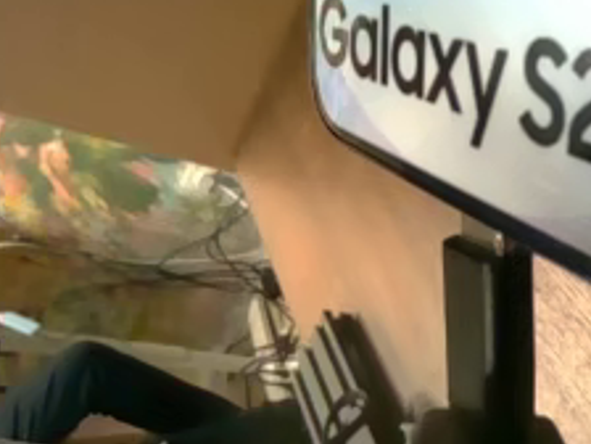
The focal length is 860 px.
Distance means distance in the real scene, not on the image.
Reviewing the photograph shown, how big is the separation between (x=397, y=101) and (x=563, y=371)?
14.12 inches

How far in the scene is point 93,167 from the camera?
2.510 meters

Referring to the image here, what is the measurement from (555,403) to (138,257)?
2316 millimetres

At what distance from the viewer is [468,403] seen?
0.312 feet

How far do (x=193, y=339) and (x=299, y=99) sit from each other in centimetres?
197.8

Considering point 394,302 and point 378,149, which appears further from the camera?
point 394,302

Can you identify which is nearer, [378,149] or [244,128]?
[378,149]

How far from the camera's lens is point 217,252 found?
258.5 cm

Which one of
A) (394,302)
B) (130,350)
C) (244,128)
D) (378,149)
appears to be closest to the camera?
(378,149)

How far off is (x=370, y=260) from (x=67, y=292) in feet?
6.601

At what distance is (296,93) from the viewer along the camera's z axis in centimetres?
81.1

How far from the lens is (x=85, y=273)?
8.463ft

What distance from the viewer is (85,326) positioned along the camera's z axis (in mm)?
2585

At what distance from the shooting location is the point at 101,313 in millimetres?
2599

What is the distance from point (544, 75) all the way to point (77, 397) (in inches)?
81.53

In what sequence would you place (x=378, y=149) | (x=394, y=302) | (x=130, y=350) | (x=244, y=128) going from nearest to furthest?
(x=378, y=149) < (x=394, y=302) < (x=244, y=128) < (x=130, y=350)

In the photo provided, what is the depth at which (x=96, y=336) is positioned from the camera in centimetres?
259.9

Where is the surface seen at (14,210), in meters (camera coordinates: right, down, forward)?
(-0.725, -0.041, 2.531)

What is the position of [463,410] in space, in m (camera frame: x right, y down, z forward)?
(0.018, 0.020, 0.092)

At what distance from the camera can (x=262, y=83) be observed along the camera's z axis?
0.884 m

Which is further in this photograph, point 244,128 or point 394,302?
point 244,128

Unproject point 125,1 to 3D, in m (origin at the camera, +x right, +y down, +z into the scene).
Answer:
(-0.147, -0.197, 0.803)

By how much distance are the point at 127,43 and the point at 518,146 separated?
2.598 ft
